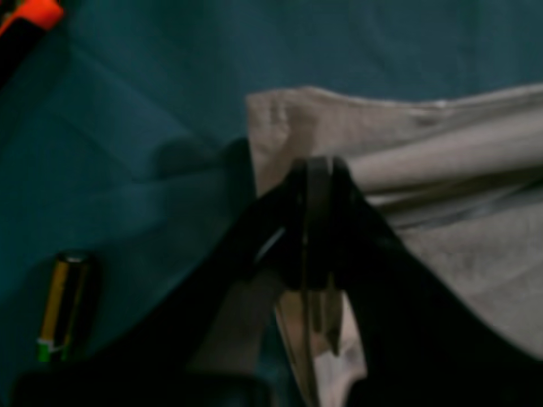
How far off is the battery at 64,306 from whoever took this picture?
~13.9 cm

Looking at this picture, how long is the battery at 64,306?
~5.3 cm

